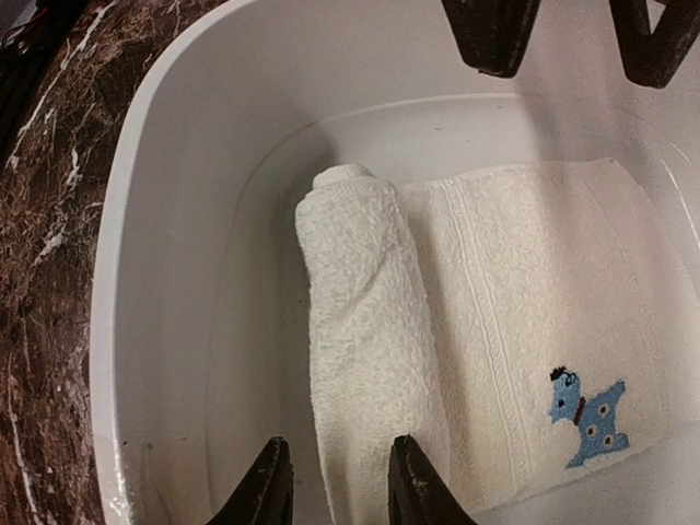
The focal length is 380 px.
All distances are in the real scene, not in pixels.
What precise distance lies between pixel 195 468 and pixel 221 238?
77 millimetres

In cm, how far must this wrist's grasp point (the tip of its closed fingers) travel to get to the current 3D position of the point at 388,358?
3.0

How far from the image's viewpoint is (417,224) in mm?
151

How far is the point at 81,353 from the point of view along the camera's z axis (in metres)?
0.15

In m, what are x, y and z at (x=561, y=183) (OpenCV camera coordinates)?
(0.104, -0.037, 0.152)

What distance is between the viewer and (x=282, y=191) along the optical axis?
0.547 feet

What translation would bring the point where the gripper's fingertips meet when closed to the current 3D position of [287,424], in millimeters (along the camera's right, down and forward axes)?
(-21, 12, 46)

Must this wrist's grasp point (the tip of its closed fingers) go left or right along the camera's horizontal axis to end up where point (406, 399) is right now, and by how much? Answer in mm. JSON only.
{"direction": "right", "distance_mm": 18}

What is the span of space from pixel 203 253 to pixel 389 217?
0.06m

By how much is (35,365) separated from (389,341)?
0.19 metres

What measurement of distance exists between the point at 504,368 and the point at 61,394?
8.10 inches

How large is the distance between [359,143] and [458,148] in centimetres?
4.9

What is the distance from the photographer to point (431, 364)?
0.10m

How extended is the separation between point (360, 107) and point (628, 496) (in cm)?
22.4

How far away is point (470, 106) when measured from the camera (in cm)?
17.0

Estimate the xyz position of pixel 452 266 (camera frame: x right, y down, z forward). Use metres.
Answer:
(0.044, 0.001, 0.144)

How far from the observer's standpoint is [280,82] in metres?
0.13

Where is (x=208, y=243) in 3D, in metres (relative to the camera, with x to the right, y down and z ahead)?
(-0.044, -0.007, 0.119)

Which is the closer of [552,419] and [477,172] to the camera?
[552,419]

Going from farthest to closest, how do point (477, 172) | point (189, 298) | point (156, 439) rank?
point (477, 172), point (189, 298), point (156, 439)

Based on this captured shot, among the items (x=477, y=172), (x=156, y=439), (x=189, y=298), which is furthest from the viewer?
(x=477, y=172)

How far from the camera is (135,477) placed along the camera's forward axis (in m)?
0.07

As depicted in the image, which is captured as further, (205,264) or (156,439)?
(205,264)

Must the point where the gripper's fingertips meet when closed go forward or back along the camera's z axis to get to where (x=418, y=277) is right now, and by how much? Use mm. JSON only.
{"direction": "forward", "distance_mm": 23}

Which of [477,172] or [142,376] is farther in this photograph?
[477,172]

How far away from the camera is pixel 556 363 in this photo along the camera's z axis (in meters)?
0.12

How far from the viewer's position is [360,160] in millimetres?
170
